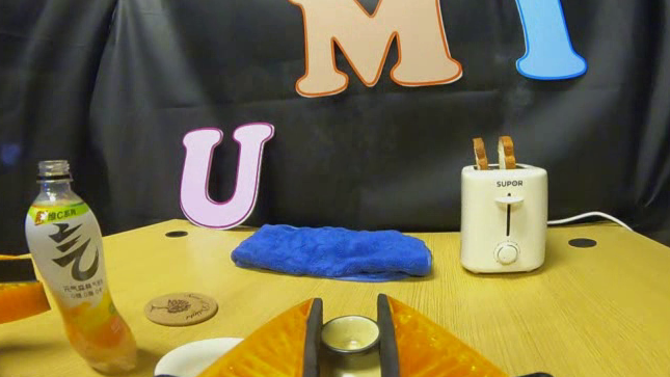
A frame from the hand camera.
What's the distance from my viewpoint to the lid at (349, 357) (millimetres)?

114

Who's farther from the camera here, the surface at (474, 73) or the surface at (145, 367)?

surface at (474, 73)

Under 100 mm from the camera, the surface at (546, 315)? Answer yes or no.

no

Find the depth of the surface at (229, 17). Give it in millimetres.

831

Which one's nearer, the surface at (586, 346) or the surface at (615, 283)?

surface at (586, 346)

